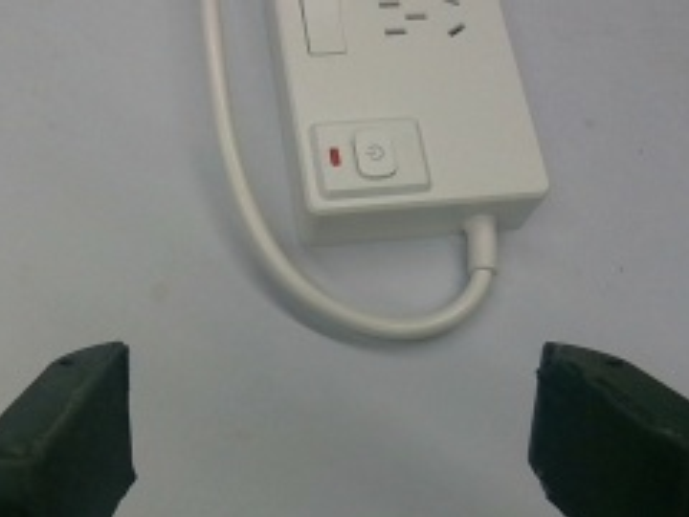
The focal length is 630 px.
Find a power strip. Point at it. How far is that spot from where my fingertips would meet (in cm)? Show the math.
Where the fingertips would meet: at (323, 380), depth ≈ 11.2 cm
Power strip: at (409, 124), depth ≈ 21.3 cm
Forward = object depth − fingertip depth = 21.3 − 11.2 = 10.1 cm
Right of the fingertips ≈ 3.7 cm
Down from the fingertips ≈ -8.1 cm
Distance = √(forward² + right² + down²) = √(10.1² + 3.7² + (-8.1)²) = 13.5 cm
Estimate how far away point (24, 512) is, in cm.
6.7
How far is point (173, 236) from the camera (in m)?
0.22
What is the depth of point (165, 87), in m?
0.24
